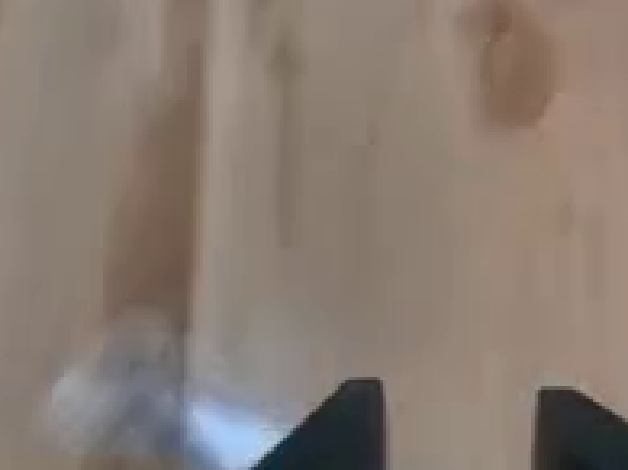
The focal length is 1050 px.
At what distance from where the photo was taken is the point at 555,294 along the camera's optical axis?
0.666 ft

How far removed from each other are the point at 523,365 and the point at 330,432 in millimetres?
112

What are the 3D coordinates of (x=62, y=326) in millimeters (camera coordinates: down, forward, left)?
(17, 193, 46)

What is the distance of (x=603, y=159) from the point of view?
21.7cm

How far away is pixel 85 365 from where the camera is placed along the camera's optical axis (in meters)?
0.190

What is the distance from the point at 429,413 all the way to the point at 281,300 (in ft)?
0.115

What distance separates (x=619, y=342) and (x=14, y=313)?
4.51 inches

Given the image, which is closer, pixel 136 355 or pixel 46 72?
pixel 136 355

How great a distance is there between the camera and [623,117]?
0.222 m

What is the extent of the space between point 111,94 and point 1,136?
0.91 inches

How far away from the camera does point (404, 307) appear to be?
0.200 m

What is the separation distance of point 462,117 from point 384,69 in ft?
0.064

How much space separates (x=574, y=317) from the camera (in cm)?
20.1

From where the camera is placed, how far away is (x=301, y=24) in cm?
22.7

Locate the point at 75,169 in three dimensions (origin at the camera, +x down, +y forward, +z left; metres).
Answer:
(-0.013, 0.208, 0.047)

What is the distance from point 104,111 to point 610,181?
0.344ft

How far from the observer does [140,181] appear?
20.8cm

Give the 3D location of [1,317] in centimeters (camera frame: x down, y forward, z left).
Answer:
(1.5, 19.3, 5.7)

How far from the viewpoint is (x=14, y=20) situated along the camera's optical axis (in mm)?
222
